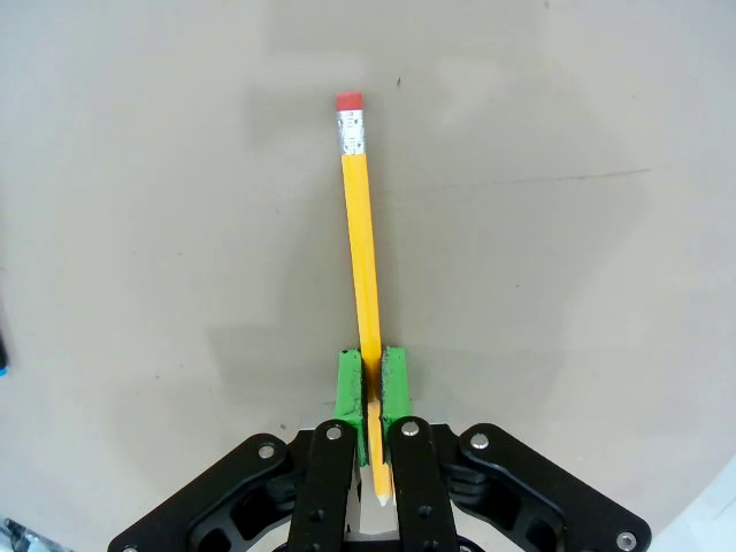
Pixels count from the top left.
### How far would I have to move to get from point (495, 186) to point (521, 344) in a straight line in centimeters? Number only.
6.2

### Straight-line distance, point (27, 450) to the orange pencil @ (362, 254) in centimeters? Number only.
26.1

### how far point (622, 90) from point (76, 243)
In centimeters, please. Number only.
19.3

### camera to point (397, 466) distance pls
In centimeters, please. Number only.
8.9

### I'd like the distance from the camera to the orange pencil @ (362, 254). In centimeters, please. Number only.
12.4

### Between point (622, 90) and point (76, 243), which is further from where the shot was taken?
point (76, 243)

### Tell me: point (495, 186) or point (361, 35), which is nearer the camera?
point (361, 35)

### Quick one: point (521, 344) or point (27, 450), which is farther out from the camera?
point (27, 450)

